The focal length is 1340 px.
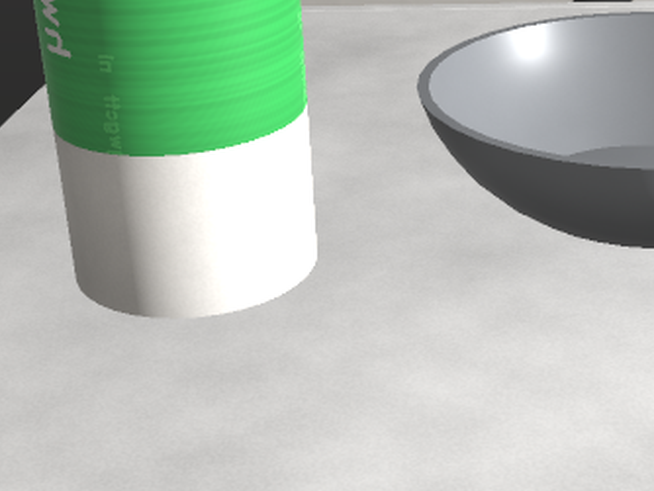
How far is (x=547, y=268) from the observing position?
0.32m

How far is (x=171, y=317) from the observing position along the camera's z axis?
307 millimetres

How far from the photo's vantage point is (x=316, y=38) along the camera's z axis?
1.635 feet

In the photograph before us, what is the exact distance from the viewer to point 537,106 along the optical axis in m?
0.38

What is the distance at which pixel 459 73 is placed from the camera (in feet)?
1.19

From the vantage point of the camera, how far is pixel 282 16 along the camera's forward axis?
0.29 meters
